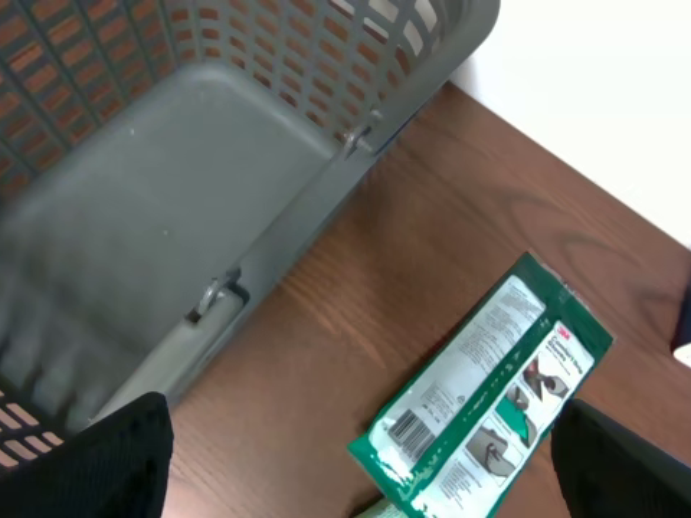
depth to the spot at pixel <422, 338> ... 48.2 cm.
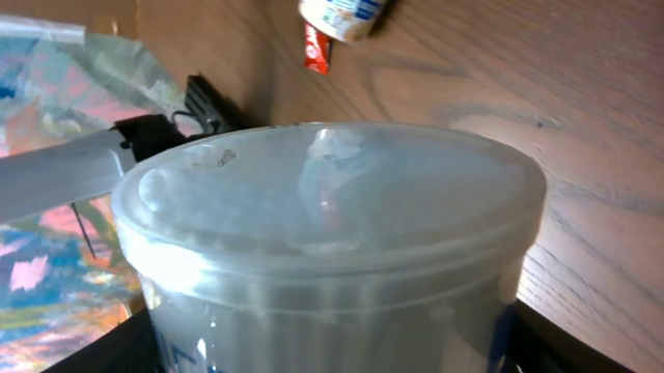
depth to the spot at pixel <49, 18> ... 71.5 cm.
